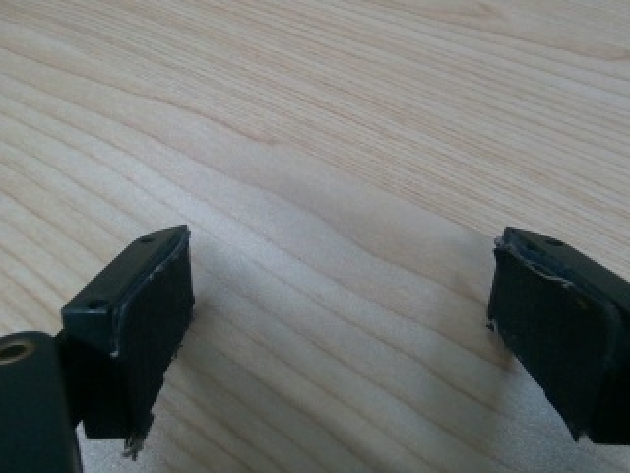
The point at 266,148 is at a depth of 129 millimetres.
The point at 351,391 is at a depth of 97 millimetres.
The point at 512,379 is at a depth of 99 millimetres.
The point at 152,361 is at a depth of 72 millimetres.
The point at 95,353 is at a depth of 61 millimetres.
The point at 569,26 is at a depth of 159 millimetres.
